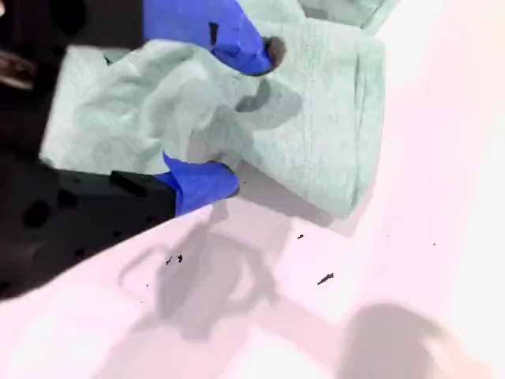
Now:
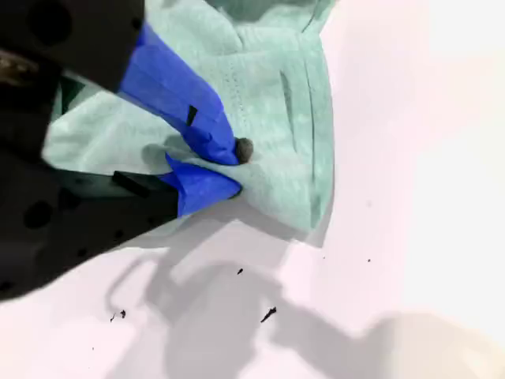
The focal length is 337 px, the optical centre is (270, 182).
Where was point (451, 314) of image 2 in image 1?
[492, 305]
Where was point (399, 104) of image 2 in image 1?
[476, 98]
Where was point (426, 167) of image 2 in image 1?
[493, 165]
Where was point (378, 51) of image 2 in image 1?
[463, 41]
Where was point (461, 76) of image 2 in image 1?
out of view
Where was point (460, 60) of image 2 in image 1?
out of view
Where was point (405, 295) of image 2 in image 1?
[448, 283]
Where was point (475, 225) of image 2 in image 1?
out of view
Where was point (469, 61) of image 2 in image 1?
out of view
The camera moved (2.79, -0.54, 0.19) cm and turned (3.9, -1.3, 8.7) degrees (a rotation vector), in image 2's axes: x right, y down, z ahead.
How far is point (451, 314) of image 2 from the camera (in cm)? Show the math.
Same point in image 1: (492, 305)
Lens distortion: too large to triangulate
Depth by eye ≈ 11.8 cm
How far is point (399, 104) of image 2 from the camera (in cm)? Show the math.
Same point in image 1: (476, 98)
Lens distortion: too large to triangulate
Depth by eye ≈ 13.8 cm
